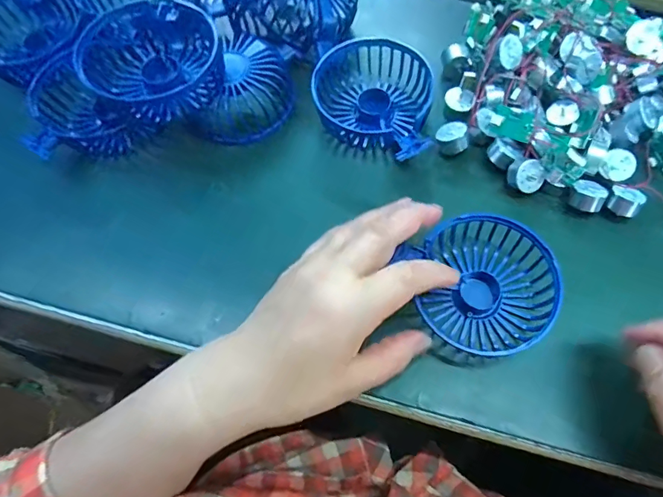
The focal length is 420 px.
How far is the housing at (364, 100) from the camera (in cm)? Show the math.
Endpoints: (394, 40), (394, 160)
Actual span ~ 9.2 cm
Apparent span = 160 - 40 = 120 px
Distance = focal length * actual span / apparent span = 420 * 9.2 / 120 = 32.2 cm
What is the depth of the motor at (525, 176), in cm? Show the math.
Endpoints: (506, 176), (545, 176)
Actual span ~ 2.8 cm
Apparent span = 545 - 506 = 39 px
Distance = focal length * actual span / apparent span = 420 * 2.8 / 39 = 30.2 cm
